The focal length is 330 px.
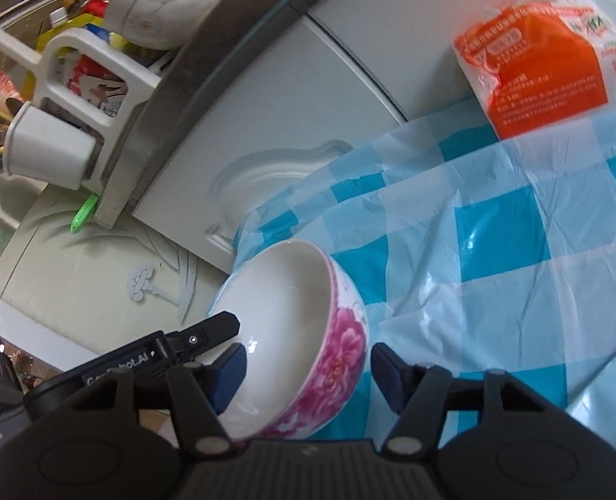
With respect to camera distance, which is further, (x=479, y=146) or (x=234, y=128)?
(x=234, y=128)

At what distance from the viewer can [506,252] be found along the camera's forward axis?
15.8 cm

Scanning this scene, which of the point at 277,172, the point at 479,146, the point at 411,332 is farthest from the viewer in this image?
the point at 277,172

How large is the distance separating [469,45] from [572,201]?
0.116 metres

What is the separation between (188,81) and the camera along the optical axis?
0.256 meters

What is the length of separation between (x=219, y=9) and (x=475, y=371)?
0.972 ft

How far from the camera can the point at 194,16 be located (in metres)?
0.231

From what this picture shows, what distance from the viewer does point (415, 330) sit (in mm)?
175

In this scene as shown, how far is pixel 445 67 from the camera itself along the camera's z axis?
8.94 inches

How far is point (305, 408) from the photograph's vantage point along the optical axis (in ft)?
0.439

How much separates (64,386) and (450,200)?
244 millimetres

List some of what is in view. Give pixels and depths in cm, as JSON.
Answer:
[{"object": "white utensil rack", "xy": [49, 151], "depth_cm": 30.3}]

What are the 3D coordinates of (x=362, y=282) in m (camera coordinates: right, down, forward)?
(0.038, 0.023, 0.229)

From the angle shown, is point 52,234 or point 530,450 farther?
point 52,234

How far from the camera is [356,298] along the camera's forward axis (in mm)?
153

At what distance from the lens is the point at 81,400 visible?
63mm

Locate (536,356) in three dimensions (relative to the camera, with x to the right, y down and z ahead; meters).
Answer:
(0.106, 0.047, 0.118)

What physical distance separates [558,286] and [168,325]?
0.590 metres
